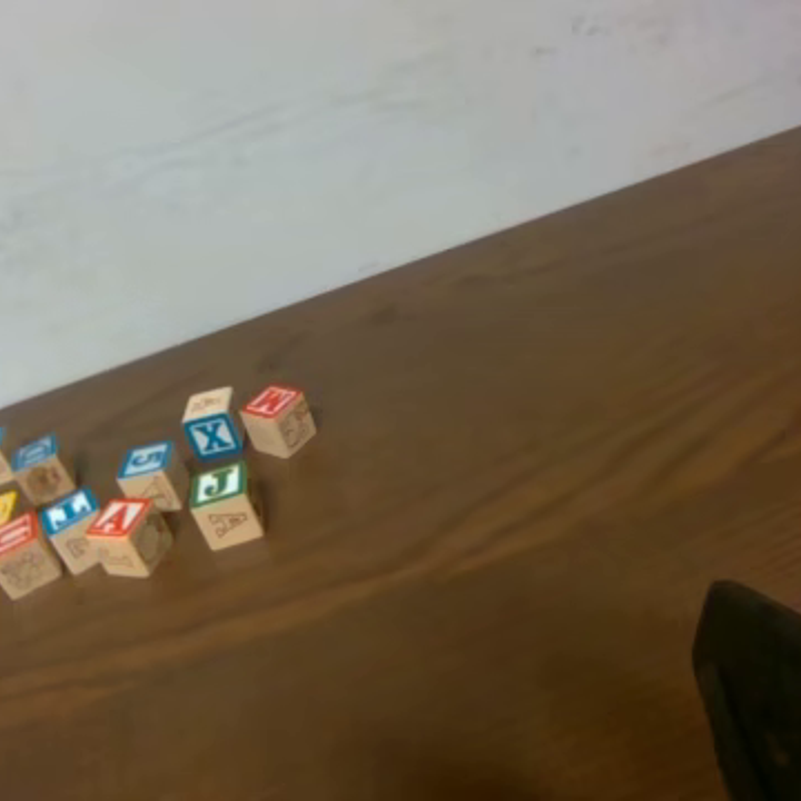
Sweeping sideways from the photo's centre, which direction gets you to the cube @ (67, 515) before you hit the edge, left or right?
Left.
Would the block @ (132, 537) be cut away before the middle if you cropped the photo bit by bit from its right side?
No.
